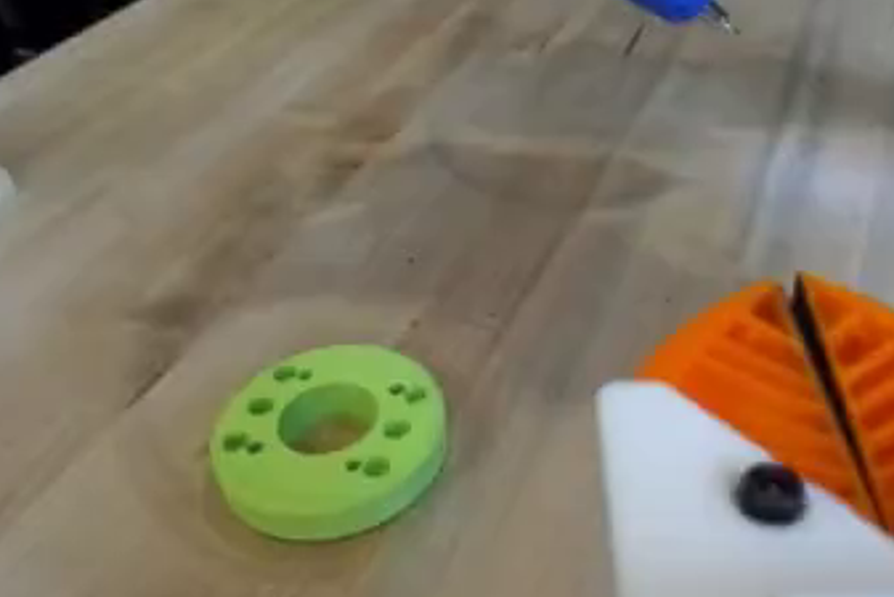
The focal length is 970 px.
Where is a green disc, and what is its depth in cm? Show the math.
Pixel: (332, 425)
Edges: (219, 480), (443, 405)
Apparent span = sqrt((443 - 219)**2 + (480 - 405)**2) = 236 px
True span ~ 8.5 cm
Depth = focal length * true span / apparent span = 970 * 8.5 / 236 = 34.9 cm
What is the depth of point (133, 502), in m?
0.366
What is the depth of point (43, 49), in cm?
249.4
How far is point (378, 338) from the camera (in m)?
0.437
